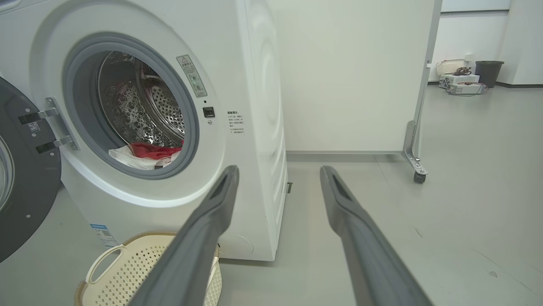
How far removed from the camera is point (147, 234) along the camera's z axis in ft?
1.867

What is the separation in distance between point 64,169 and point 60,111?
0.160 m

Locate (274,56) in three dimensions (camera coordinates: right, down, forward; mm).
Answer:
(20, -349, 653)

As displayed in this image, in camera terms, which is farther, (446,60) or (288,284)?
(446,60)

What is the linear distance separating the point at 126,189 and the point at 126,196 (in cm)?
2.0

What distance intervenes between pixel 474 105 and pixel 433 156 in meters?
1.568

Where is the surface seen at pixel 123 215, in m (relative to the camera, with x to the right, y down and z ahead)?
(-0.407, 0.134, 0.579)

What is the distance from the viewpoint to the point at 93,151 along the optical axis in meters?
0.508

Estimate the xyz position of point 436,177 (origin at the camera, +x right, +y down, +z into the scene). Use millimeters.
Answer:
(740, 42, 889)

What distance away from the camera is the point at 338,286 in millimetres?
532

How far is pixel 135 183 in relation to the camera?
539 millimetres

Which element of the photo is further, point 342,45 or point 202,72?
point 342,45

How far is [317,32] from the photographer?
0.825 metres

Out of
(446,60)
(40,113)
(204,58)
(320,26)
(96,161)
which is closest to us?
(204,58)

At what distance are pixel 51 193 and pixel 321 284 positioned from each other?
69.4 cm

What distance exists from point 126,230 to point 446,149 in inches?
58.97

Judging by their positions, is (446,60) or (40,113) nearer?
(40,113)

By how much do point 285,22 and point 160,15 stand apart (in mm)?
639

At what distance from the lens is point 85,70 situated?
43.6 cm

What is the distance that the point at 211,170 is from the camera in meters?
0.479

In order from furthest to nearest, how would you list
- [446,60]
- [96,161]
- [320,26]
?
[446,60] → [320,26] → [96,161]

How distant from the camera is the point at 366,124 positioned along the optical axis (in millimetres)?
958

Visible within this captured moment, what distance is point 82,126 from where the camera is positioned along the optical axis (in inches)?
18.98
